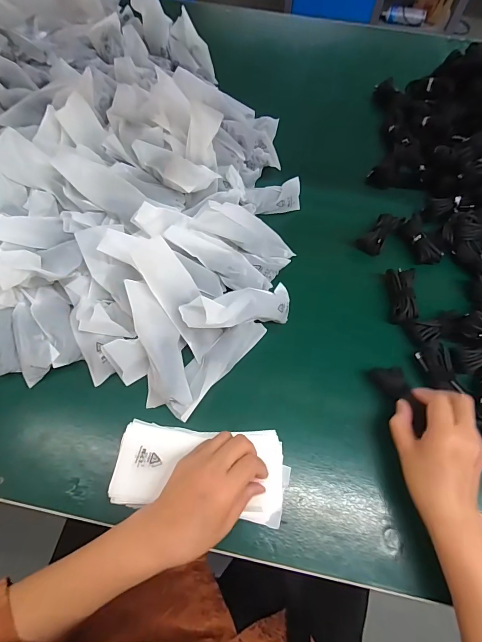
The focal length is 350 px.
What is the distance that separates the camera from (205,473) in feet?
1.030

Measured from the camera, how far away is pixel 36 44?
0.608 meters

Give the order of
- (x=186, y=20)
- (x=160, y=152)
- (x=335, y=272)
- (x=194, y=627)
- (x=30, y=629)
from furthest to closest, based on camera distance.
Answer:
(x=186, y=20) → (x=335, y=272) → (x=160, y=152) → (x=194, y=627) → (x=30, y=629)

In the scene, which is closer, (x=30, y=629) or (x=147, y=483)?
(x=30, y=629)

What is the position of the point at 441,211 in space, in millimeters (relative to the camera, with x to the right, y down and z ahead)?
(304, -166, 525)

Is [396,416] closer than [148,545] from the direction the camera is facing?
No

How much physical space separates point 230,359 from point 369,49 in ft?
2.482

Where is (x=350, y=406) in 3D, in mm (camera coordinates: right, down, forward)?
(136, 106, 430)

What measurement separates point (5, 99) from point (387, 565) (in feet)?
2.601

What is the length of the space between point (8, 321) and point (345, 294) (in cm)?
44.0

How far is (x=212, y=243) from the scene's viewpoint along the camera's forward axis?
17.23 inches

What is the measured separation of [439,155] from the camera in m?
0.532

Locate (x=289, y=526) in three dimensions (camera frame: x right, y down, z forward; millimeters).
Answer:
(51, 216, 365)

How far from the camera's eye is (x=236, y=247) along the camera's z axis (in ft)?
1.549

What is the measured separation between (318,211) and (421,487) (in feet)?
1.326

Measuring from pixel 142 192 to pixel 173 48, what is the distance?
415 millimetres

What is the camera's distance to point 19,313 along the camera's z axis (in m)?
0.423

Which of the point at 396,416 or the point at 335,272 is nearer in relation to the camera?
the point at 396,416

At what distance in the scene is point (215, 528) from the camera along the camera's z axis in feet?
1.009

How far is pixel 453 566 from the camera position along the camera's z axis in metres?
0.313

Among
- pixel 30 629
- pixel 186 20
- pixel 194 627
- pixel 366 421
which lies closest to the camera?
pixel 30 629

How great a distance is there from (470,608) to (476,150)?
23.10 inches

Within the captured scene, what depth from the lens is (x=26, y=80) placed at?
1.870 ft
